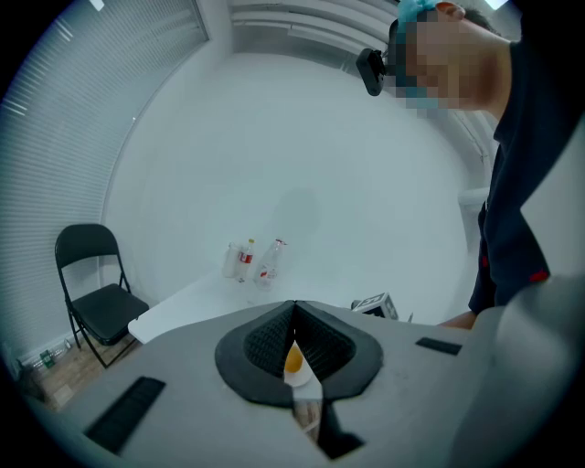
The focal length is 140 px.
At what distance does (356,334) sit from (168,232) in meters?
1.056

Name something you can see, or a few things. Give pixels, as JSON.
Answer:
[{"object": "roll", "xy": [292, 360]}]

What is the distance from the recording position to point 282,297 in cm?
75.8

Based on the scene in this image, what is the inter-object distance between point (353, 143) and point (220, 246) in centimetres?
116.5

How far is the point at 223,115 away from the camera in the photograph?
2.588ft

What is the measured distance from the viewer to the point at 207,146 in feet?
2.500

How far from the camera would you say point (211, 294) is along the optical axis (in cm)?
50.9

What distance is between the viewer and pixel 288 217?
2.671 feet

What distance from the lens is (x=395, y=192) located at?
91.2 centimetres

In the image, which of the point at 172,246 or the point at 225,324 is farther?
the point at 172,246

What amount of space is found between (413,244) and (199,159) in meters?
1.730

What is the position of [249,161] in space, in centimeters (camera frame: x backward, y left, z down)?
(-79.2, 28.0, -46.0)

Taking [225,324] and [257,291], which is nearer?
[225,324]

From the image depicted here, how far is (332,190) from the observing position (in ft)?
2.790

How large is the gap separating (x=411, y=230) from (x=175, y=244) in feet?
5.652

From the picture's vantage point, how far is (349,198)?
0.862 m

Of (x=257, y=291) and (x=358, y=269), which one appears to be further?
(x=358, y=269)

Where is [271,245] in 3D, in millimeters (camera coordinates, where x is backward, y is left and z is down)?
(-798, 131, 68)
